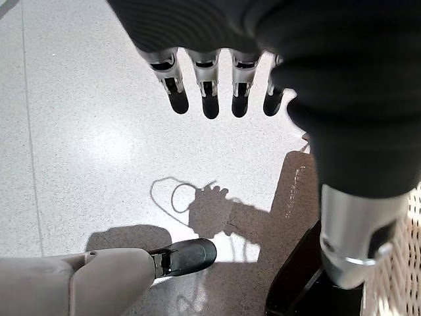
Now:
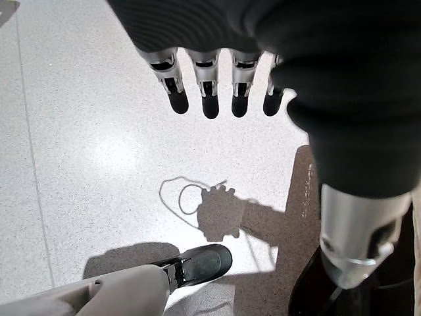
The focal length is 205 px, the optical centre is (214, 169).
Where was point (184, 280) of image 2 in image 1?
[170, 269]
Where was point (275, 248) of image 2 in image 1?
[258, 246]
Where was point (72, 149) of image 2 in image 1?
[70, 139]
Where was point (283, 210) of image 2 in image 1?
[268, 210]
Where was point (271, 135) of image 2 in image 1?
[263, 139]
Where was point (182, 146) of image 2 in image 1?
[177, 144]
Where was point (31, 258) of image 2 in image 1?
[24, 241]
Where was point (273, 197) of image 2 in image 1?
[260, 198]
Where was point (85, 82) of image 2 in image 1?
[86, 75]
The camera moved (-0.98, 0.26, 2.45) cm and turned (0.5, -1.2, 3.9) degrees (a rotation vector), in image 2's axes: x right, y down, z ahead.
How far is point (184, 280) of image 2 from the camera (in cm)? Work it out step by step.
Same point in image 1: (170, 269)
Lens distortion: small
Without the rotation = (170, 269) rotated by (-0.5, 1.2, -3.9) degrees = (181, 273)
Shift in y = 273 - 280 = -7 px, too small to triangulate
Depth by eye: about 40.3 cm
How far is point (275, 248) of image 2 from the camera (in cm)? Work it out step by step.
Same point in image 1: (258, 246)
Lens distortion: small
Without the rotation = (258, 246) rotated by (-0.5, 1.2, -3.9) degrees = (268, 245)
Shift in x = 268 - 275 = -7 px, too small to triangulate
Depth by eye: about 46.7 cm
